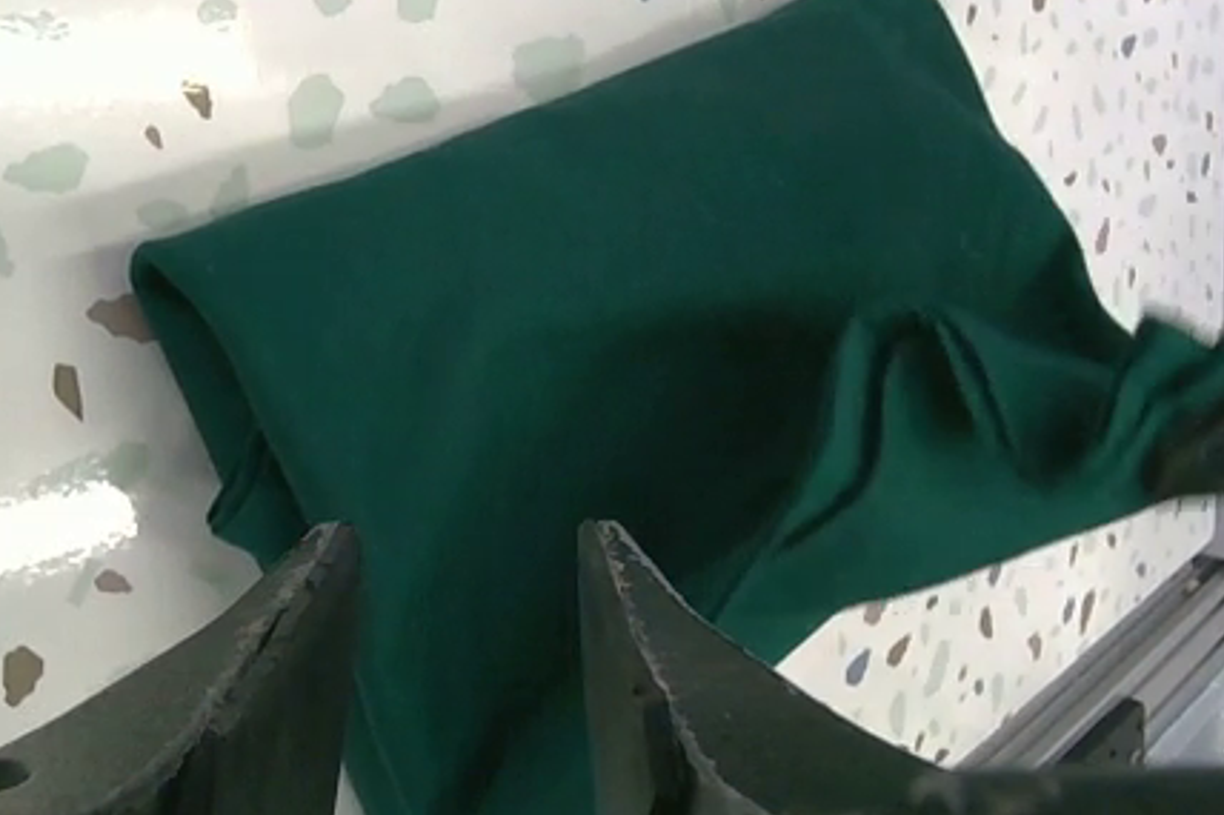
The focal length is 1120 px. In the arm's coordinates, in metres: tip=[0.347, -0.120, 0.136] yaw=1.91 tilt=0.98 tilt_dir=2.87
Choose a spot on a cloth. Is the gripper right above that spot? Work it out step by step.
Cloth: at (747, 304)
Where the gripper would land: (116, 418)
Error right in the image ≈ 0.155 m
Error up in the image ≈ 0.023 m
Image right, in the arm's axes = (cos(yaw), sin(yaw)) = (cos(1.91), sin(1.91)) = (-0.333, 0.943)
Image up, in the arm's axes = (-sin(yaw), cos(yaw)) = (-0.943, -0.333)
Move = error right × image right + error up × image up = 0.155 × (-0.333, 0.943) + 0.023 × (-0.943, -0.333) = (-0.073, 0.139) m
Goal = tip + move = (0.347, -0.120) + (-0.073, 0.139) = (0.274, 0.019) m
Length of the move = √((-0.073)² + 0.139²) = 0.157 m
Lined up (within 0.02 m)? 0.157 ≥ 0.02, so no
